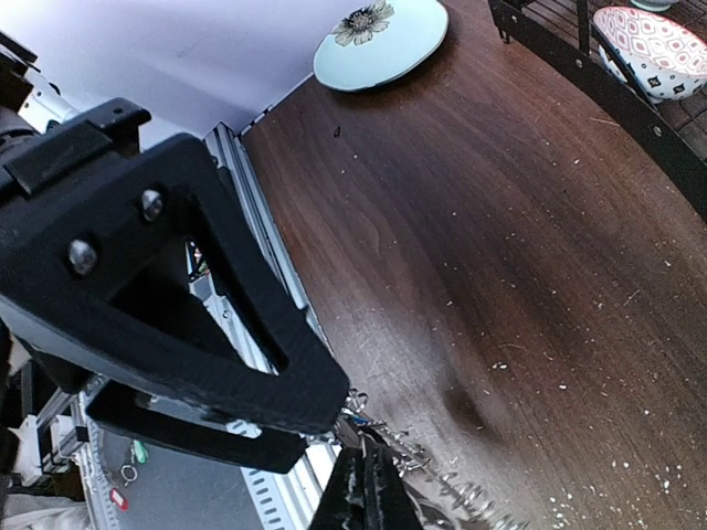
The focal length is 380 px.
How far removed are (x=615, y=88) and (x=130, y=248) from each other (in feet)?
1.080

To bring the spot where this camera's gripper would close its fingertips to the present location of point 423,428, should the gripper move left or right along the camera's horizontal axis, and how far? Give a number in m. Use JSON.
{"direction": "right", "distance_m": 0.051}

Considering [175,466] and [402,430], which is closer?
[402,430]

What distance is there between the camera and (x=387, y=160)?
1.268 feet

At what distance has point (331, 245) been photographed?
383 mm

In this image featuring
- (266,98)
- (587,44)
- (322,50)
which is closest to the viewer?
(587,44)

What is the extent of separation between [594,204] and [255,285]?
0.298 meters

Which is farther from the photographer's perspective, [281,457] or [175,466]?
[175,466]

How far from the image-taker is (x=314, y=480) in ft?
1.000

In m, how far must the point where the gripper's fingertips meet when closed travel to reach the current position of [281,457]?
0.040

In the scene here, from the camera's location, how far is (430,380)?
0.961 feet

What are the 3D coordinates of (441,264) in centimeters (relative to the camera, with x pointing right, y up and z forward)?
(7.2, -0.3, 32.2)

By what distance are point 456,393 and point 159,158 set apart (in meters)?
0.271

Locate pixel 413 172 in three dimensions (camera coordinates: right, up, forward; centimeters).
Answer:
(5.5, 8.9, 36.6)

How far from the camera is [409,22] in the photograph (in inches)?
17.24

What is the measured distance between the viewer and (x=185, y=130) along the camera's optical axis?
561 mm

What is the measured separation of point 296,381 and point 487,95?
14.83 inches

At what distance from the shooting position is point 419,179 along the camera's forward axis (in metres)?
0.361

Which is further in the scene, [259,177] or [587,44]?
[259,177]

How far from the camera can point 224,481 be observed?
34.6 centimetres

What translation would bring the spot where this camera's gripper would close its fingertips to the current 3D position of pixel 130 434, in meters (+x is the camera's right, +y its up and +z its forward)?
(-0.080, -0.005, 0.012)

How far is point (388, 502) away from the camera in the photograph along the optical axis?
2.55 inches

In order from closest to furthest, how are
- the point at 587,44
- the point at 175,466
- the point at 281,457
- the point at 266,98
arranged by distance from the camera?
the point at 281,457
the point at 587,44
the point at 175,466
the point at 266,98

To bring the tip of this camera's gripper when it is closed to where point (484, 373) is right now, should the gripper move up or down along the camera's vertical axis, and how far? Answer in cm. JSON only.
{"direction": "down", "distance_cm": 3.3}

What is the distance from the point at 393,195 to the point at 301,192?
0.120 m

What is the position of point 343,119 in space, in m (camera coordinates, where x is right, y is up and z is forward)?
(-0.019, 0.175, 0.441)

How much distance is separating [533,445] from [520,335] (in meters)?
0.087
